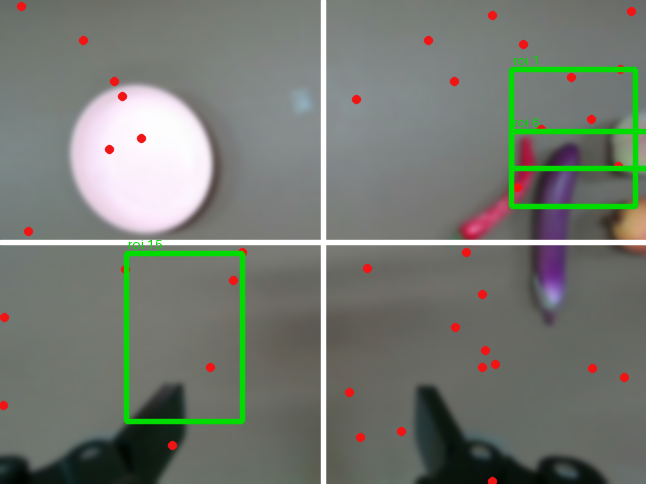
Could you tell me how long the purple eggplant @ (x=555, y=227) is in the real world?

22.5cm end to end.

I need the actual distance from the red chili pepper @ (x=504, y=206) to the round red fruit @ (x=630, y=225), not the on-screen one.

Around 15.7cm.

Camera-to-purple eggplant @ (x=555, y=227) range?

Around 51.0cm.

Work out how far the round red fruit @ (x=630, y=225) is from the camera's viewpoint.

That's 49.9cm.

